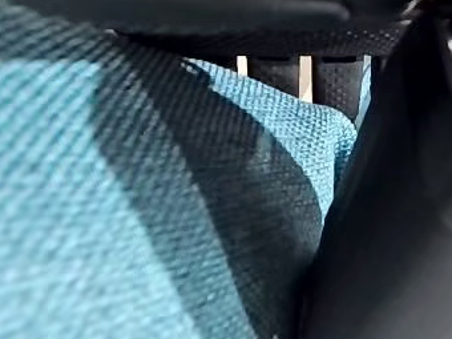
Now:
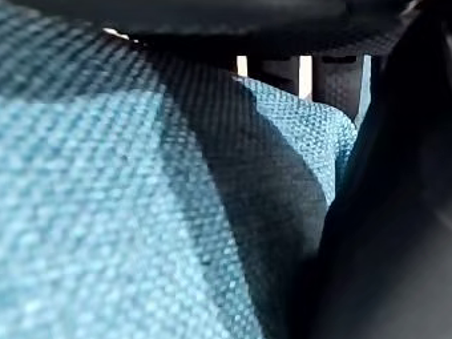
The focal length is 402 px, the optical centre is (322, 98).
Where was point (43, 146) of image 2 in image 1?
moved
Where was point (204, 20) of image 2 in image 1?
on the gripper
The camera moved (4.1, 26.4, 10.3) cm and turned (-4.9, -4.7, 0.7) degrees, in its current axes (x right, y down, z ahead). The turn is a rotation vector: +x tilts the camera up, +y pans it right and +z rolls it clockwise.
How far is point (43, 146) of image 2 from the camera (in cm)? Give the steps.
Same point in image 1: it moved, so can't triangulate
Depth ≈ 5.5 cm
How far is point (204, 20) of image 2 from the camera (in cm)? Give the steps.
Same point in image 1: it moves with the camera, so can't triangulate
Depth ≈ 6.7 cm
